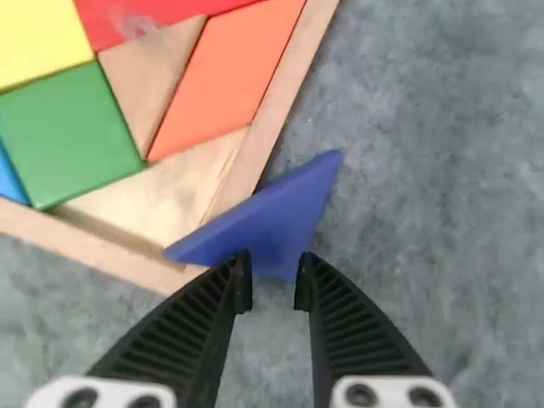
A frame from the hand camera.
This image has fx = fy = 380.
A straight line from the dark blue triangle at 263,216 to the green square at 64,131 would be 67 mm long.
The point at 90,335 and the point at 218,297 are 60 mm apart.
Between the point at 218,297 and the point at 235,231, the nearer to the camera turns out to be the point at 218,297.
Measured in 3D, the distance from the point at 27,76 to the point at 227,94 is 60 mm.
The actual distance between the point at 313,166 and the point at 235,231 is close to 35 mm.
The distance between the camera and the point at 209,141 comes out to 132 mm.
As far as I can tell, the green square at 64,131 is 119 mm from the camera.
